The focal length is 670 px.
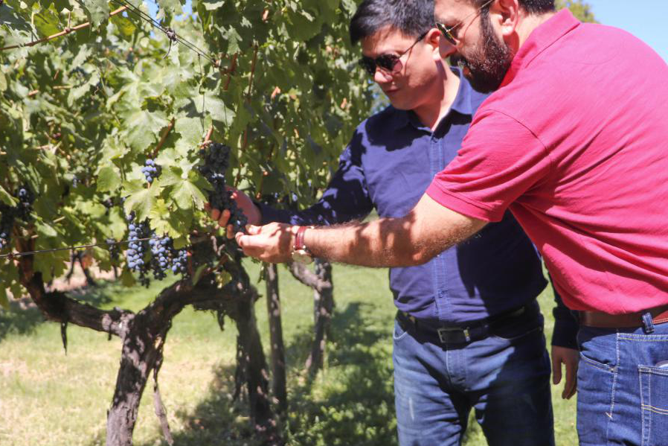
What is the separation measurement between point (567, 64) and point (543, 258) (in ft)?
1.89

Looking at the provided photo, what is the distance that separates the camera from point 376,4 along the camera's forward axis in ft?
7.50

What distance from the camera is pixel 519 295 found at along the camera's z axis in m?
2.11

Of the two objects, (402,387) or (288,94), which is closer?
(402,387)

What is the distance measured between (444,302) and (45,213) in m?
1.89

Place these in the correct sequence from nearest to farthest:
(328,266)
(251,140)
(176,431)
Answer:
(251,140) → (176,431) → (328,266)

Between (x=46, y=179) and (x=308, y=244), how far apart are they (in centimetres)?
190

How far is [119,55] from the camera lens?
169 inches

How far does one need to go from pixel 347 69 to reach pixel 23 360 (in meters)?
5.23

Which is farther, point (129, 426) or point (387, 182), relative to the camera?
point (129, 426)

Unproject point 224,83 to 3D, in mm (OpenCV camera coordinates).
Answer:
(-368, -469, 2235)

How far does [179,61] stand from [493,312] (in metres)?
1.32

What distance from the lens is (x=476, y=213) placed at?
1505 millimetres

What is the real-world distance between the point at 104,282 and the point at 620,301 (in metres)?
11.2

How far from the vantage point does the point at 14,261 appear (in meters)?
2.99

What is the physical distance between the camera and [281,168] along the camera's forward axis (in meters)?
2.75

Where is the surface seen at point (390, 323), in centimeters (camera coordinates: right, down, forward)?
(71, 127, 855)

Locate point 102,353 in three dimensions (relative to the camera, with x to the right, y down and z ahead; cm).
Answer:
(-251, 141, 715)

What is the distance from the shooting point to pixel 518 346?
211cm

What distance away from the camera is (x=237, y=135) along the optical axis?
228 centimetres

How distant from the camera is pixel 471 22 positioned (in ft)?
5.44

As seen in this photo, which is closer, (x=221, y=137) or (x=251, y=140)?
(x=221, y=137)

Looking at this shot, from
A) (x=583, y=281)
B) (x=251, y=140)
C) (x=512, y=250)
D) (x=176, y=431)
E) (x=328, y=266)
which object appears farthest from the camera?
(x=328, y=266)
